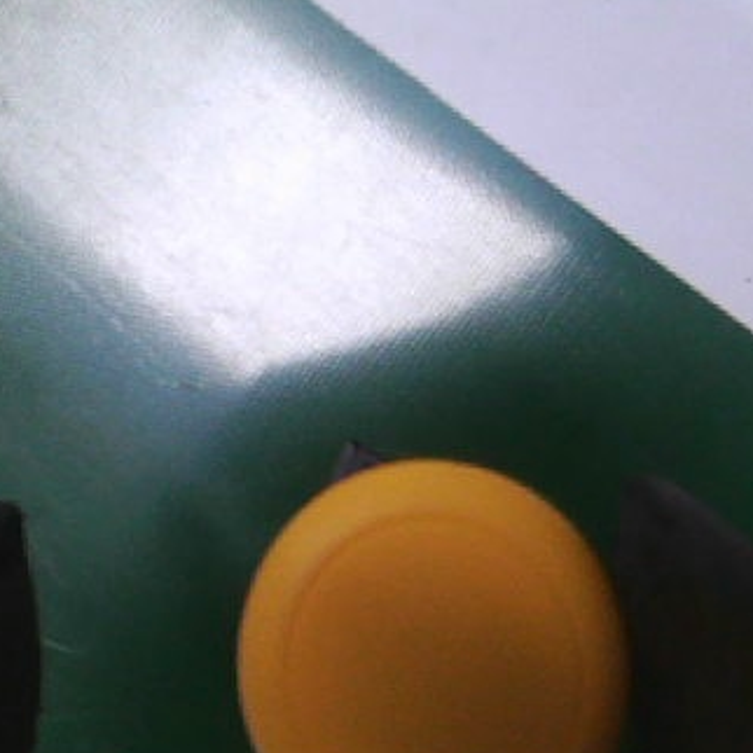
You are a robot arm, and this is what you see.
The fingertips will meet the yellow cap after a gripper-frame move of 1 cm to the right, 0 cm down and 1 cm back.
